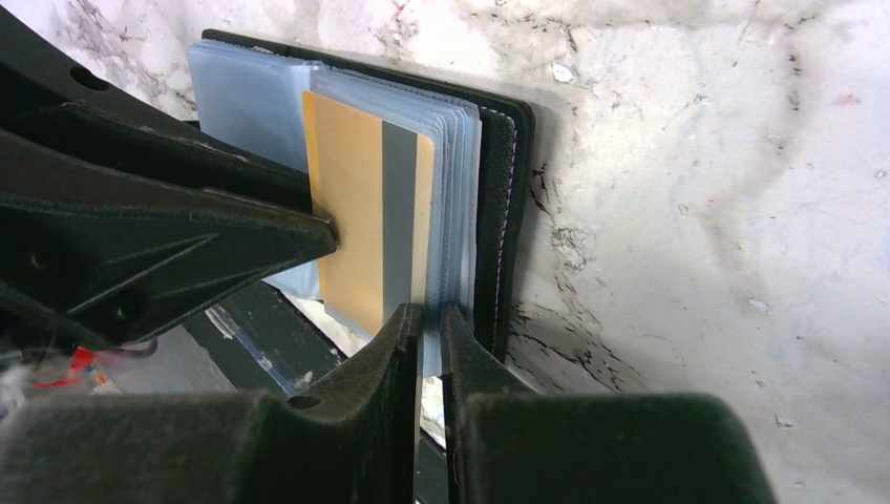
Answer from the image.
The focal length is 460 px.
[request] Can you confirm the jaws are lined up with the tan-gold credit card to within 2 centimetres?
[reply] no
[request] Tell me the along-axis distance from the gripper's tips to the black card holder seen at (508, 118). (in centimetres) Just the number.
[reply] 1.3
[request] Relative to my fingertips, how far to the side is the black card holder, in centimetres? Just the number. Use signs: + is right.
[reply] 2.0
